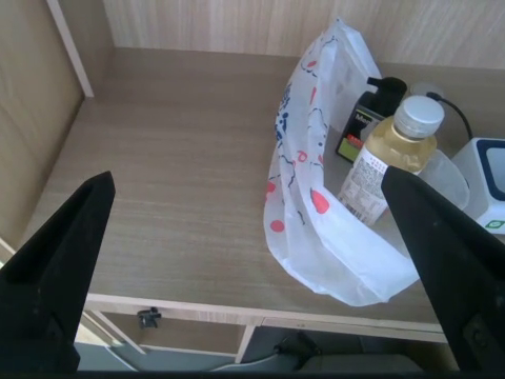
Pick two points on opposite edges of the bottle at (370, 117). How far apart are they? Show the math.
Physical size ≈ 12.7 cm
Edges: (349, 160), (391, 77)
Size in pixels = √((391 − 349)² + (160 − 77)²) = 93 px
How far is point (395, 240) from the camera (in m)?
0.40
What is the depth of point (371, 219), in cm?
42.4
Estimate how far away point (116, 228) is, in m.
0.45
